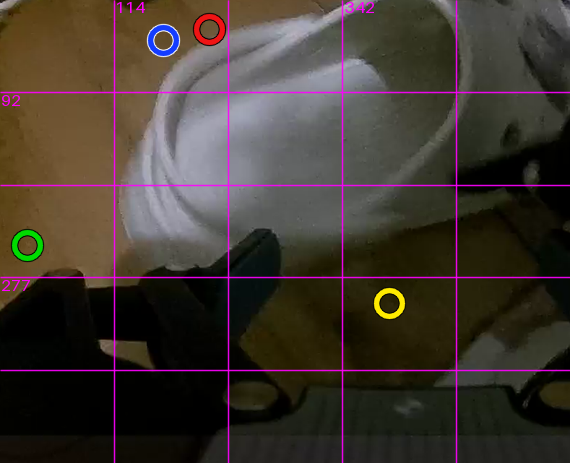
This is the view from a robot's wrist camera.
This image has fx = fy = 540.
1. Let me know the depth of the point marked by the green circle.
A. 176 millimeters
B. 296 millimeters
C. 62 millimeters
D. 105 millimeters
B.
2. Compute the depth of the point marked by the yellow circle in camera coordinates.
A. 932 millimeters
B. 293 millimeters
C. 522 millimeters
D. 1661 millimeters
B.
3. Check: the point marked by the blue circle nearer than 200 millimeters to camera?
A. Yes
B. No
B.
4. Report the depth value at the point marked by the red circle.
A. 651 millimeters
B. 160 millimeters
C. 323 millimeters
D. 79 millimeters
C.
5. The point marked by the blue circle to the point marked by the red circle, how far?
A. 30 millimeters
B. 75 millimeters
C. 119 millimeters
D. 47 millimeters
A.
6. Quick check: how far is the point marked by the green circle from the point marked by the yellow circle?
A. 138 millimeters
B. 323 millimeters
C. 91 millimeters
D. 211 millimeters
D.
